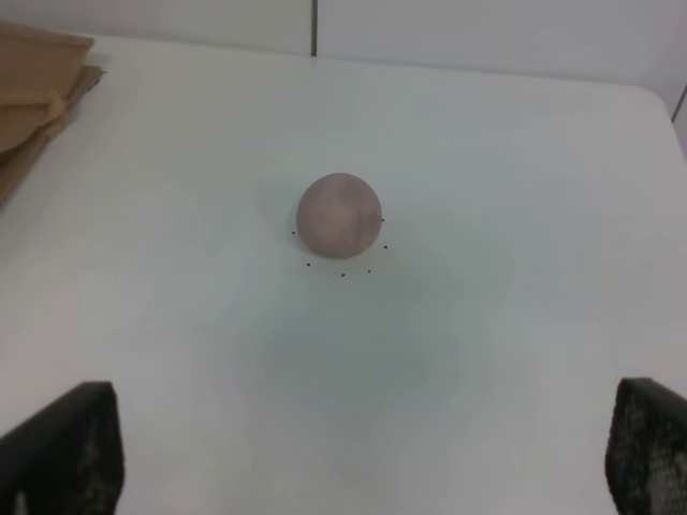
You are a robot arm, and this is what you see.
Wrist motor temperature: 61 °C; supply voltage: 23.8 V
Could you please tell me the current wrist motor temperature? 61 °C
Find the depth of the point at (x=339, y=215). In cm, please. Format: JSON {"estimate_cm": 48}
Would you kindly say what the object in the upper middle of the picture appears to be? It appears to be a round, pinkish-brown ball.
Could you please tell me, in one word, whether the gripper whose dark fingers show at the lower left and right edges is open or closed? Open
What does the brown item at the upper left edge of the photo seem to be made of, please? Cardboard or thick brown paper
